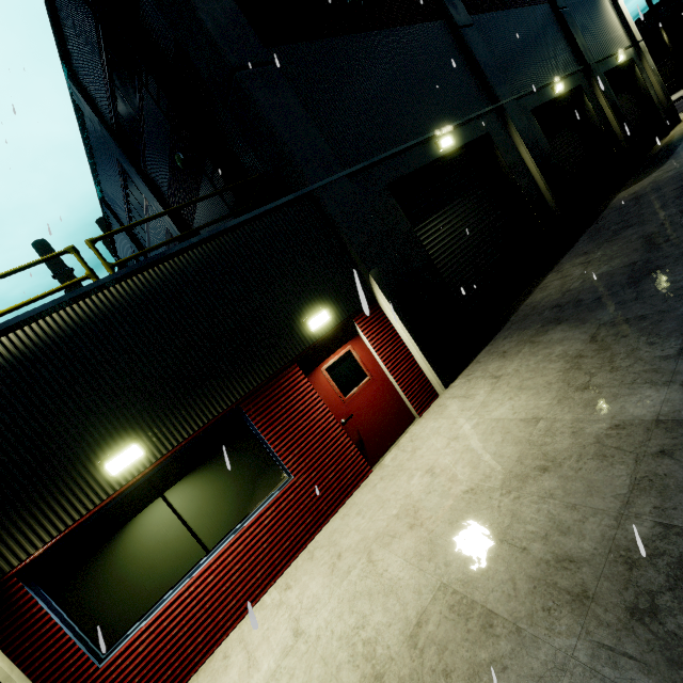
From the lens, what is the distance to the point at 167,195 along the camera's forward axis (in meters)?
12.6

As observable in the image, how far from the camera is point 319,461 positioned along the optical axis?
586cm

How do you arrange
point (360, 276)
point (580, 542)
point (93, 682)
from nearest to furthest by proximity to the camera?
point (580, 542) < point (93, 682) < point (360, 276)

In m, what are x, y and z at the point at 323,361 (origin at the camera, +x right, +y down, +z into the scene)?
(-0.33, 0.37, 6.39)

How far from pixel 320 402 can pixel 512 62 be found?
1368 centimetres

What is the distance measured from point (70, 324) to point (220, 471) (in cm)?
292

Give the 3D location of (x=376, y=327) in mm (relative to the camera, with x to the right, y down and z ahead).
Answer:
(707, -293, 6957)

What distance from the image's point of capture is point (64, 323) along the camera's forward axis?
458 centimetres

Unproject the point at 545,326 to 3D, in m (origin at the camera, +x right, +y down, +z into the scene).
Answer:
(4.21, -0.32, 7.04)

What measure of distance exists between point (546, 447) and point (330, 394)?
3.48m

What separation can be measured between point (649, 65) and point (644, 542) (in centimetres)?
2692

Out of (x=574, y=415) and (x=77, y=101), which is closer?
(x=574, y=415)

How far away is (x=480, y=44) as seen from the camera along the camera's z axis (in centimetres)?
1061

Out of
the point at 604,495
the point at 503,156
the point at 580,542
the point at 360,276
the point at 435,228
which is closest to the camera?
the point at 580,542

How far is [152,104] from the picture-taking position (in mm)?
9555

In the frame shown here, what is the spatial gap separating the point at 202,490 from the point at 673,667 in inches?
200

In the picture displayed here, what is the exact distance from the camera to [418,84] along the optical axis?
29.9ft

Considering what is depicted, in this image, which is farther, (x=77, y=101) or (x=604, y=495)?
(x=77, y=101)

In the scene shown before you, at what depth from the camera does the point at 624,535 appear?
282 cm

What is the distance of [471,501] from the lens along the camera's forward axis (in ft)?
13.6

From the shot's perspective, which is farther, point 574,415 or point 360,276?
point 360,276

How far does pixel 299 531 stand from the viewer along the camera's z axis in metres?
5.48

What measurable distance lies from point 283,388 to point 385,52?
29.4 ft
